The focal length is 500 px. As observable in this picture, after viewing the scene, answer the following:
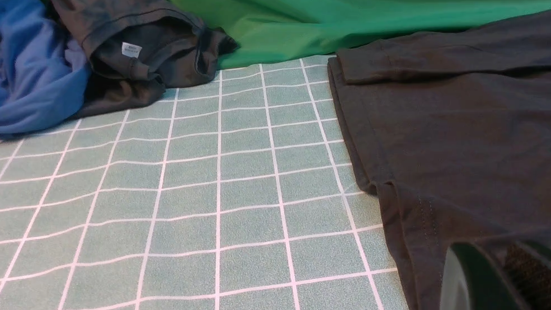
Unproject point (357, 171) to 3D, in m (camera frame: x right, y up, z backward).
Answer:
(0.066, -0.013, -0.407)

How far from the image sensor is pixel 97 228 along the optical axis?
1.253ft

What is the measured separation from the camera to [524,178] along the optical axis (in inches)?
14.76

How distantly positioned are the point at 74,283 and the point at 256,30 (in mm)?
386

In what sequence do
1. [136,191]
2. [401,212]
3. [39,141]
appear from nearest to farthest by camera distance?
[401,212], [136,191], [39,141]

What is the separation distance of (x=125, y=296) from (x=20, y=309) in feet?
0.21

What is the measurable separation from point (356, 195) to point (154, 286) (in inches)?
6.23

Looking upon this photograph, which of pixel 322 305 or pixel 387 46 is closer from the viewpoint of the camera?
pixel 322 305

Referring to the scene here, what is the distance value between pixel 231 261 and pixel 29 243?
15.3 centimetres

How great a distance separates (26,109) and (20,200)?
115 mm

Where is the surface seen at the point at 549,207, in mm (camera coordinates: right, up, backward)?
(190, -37, -345)

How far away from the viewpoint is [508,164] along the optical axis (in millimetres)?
390

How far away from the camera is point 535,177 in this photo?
1.228ft

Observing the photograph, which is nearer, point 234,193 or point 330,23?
point 234,193

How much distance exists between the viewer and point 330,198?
38.4 centimetres

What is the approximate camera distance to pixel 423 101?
1.576 feet

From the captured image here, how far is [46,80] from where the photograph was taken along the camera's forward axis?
0.52 metres

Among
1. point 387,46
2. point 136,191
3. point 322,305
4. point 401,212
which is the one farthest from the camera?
point 387,46

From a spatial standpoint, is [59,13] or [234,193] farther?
[59,13]

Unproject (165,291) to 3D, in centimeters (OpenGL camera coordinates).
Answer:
(-6.9, -8.6, -32.6)

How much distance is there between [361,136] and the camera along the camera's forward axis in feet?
1.46

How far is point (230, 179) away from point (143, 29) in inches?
9.37

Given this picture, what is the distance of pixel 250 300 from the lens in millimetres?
312
